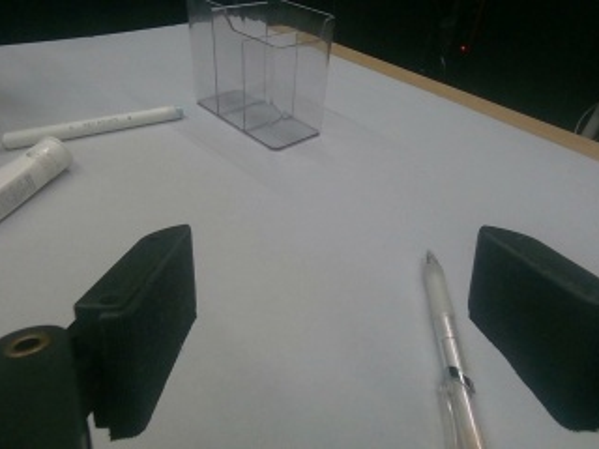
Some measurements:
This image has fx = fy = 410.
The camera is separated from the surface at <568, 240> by 28.7 cm.
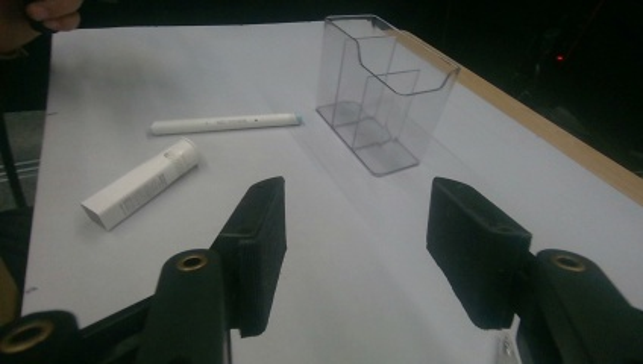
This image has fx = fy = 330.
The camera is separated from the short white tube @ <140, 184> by 23.9 cm.
